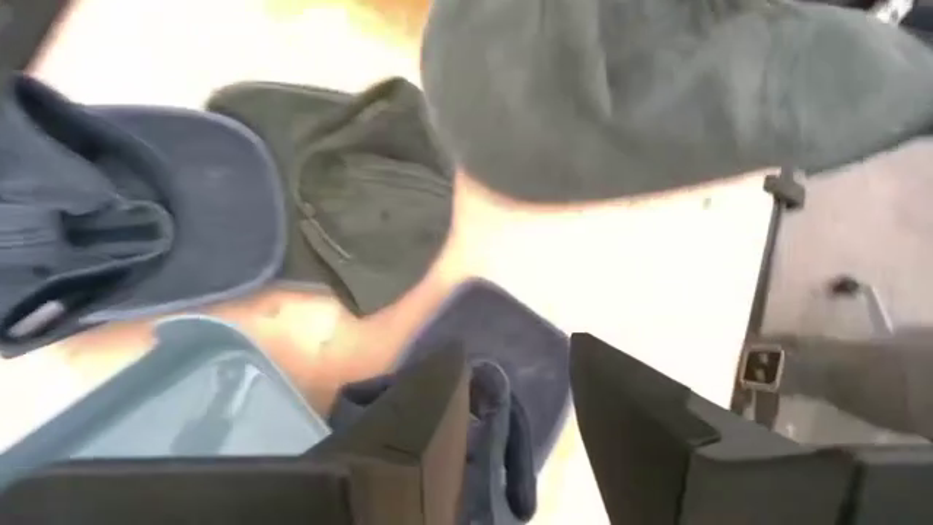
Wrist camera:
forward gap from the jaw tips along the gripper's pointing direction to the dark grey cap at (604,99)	9.2 cm.
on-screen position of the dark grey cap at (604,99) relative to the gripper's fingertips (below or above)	Above.
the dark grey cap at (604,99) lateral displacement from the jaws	4.0 cm right.
